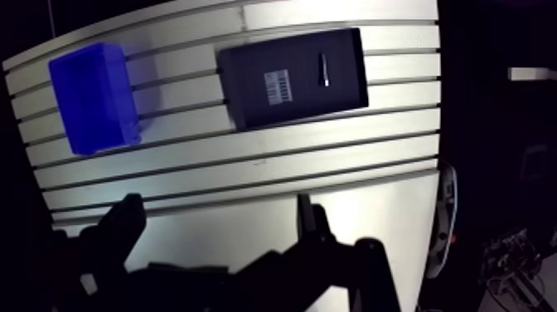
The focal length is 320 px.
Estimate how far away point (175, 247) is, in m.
0.58
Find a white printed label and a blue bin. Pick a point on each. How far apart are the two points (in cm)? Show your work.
White printed label: at (277, 80), depth ≈ 47.4 cm
Blue bin: at (88, 71), depth ≈ 44.3 cm
Offset across the image ≈ 31.3 cm
Depth offset = 47.4 - 44.3 = 3.1 cm
Straight-line distance = sqrt(offset across the image^2 + depth offset^2) = sqrt(31.3^2 + 3.1^2) = 31.5 cm
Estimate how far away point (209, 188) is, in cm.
54.9
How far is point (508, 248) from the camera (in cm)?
179.9
